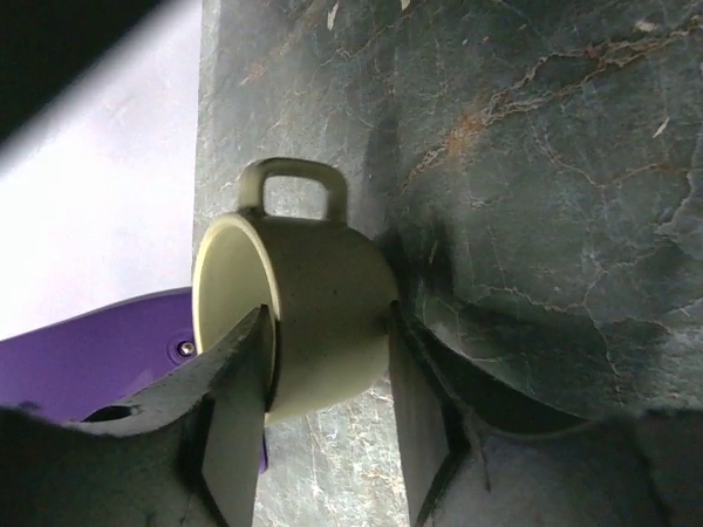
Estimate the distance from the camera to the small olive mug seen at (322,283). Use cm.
14.0 centimetres.
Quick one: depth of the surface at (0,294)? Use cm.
38.9 centimetres.
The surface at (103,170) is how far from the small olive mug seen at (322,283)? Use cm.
34.2 centimetres.
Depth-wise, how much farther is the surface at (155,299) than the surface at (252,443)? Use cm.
16.1 centimetres.
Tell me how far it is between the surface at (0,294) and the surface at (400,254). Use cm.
36.6 centimetres.
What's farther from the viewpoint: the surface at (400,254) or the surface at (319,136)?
The surface at (319,136).
